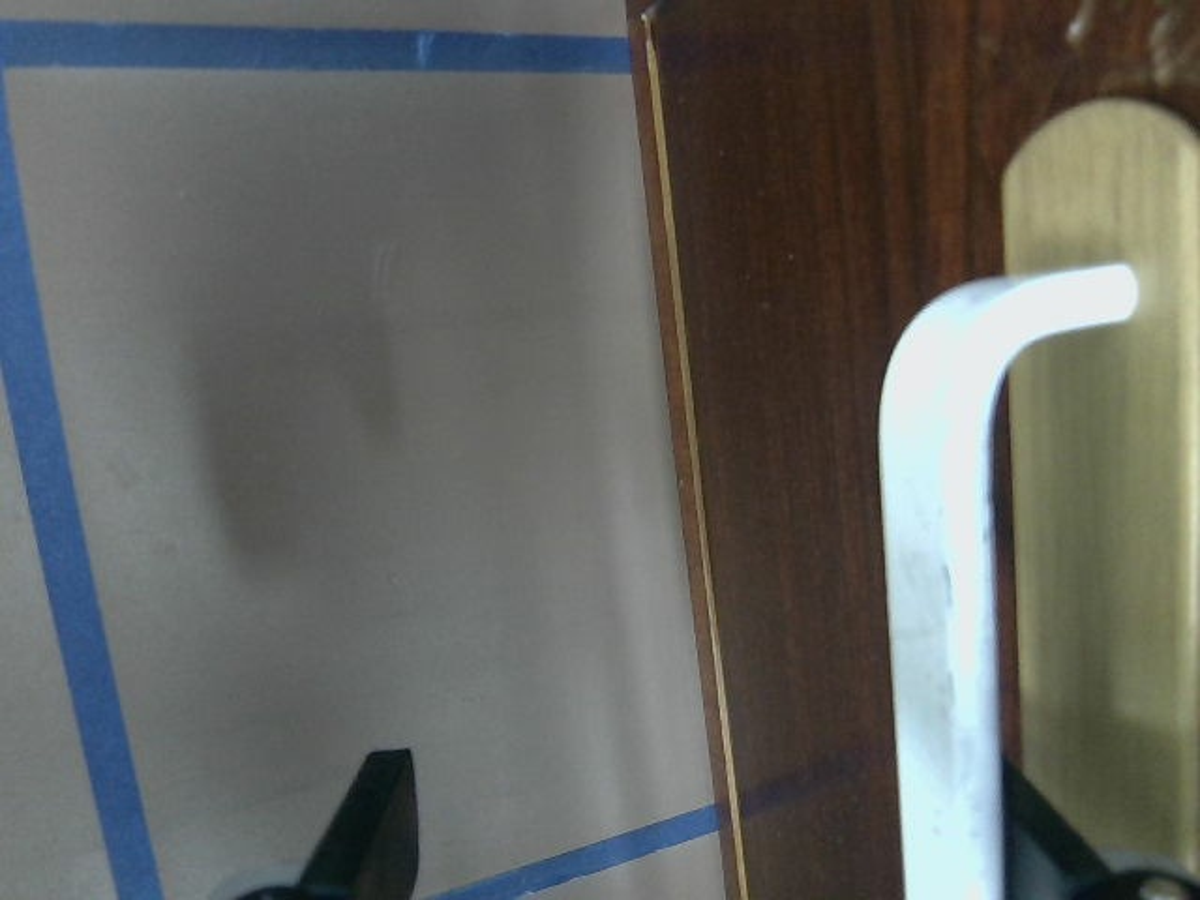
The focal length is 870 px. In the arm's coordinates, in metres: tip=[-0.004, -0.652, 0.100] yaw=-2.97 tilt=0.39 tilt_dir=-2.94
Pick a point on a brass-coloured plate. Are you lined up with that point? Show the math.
Brass-coloured plate: pixel (1109, 486)
Where the gripper would land: (516, 618)
Offset right in the image ≈ 0.042 m
Offset up in the image ≈ 0.055 m
Image right, in the arm's axes = (cos(yaw), sin(yaw)) = (cos(-2.97), sin(-2.97)) = (-0.985, -0.171)
Image up, in the arm's axes = (-sin(yaw), cos(yaw)) = (0.171, -0.985)
Move = offset right × image right + offset up × image up = 0.042 × (-0.985, -0.171) + 0.055 × (0.171, -0.985) = (-0.032, -0.061) m
New position = tip + move = (-0.004, -0.652) + (-0.032, -0.061) = (-0.036, -0.713) m
Length of the move = √((-0.032)² + (-0.061)²) = 0.069 m
Lined up (within 0.02 m)? 0.069 ≥ 0.02, so no
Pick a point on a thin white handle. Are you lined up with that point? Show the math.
Thin white handle: pixel (944, 600)
Where the gripper would land: (516, 618)
Offset right in the image ≈ 0.015 m
Offset up in the image ≈ 0.041 m
Image right, in the arm's axes = (cos(yaw), sin(yaw)) = (cos(-2.97), sin(-2.97)) = (-0.985, -0.171)
Image up, in the arm's axes = (-sin(yaw), cos(yaw)) = (0.171, -0.985)
Move = offset right × image right + offset up × image up = 0.015 × (-0.985, -0.171) + 0.041 × (0.171, -0.985) = (-0.008, -0.043) m
New position = tip + move = (-0.004, -0.652) + (-0.008, -0.043) = (-0.012, -0.695) m
Length of the move = √((-0.008)² + (-0.043)²) = 0.044 m
Lined up (within 0.02 m)? 0.044 ≥ 0.02, so no
